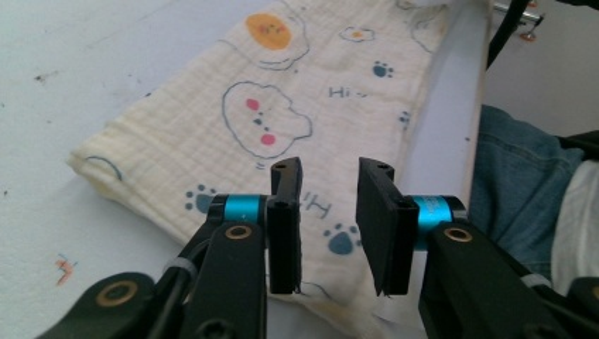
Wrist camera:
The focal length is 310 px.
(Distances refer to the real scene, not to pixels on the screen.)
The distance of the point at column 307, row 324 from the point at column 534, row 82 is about one hundred sixty centimetres.
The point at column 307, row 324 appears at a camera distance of twelve centimetres.
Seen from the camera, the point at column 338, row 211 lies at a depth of sixteen centimetres.
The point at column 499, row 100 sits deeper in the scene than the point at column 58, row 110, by one hundred two centimetres.
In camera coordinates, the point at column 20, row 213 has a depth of fourteen centimetres.
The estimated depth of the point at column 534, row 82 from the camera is one hundred twenty-nine centimetres.
